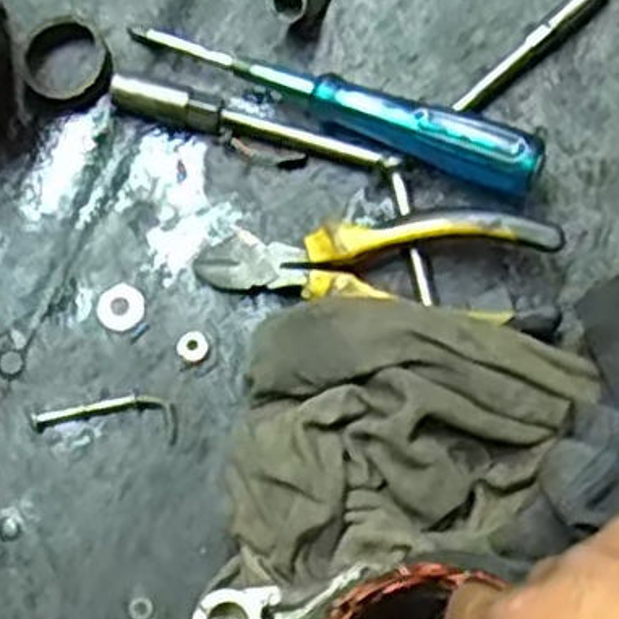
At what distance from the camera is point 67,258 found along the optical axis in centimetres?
49.4

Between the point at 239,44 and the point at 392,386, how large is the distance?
189 millimetres

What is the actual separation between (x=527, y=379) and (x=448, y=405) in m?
0.040

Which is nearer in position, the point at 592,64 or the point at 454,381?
the point at 454,381

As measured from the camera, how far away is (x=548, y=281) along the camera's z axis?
1.602ft

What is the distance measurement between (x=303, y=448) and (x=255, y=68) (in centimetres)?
17.4

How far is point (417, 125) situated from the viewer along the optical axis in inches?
18.21

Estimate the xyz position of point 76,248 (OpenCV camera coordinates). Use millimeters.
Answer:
(-105, -28, 495)

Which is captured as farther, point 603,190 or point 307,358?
point 603,190

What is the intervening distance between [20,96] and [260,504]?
0.722 feet

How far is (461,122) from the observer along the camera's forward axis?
18.25 inches

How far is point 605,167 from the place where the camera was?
492 mm

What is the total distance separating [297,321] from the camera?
0.456 m

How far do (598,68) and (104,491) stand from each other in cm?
29.8

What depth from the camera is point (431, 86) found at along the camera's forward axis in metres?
0.502

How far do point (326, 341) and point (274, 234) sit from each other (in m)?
0.075

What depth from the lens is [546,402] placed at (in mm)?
436

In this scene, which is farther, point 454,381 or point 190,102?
point 190,102

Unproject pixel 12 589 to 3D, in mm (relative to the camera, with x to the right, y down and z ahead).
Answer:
(-125, 118, 465)

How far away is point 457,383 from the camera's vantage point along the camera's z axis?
43.3cm

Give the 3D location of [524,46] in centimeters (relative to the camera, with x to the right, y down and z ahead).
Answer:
(9.8, -12.0, 48.6)
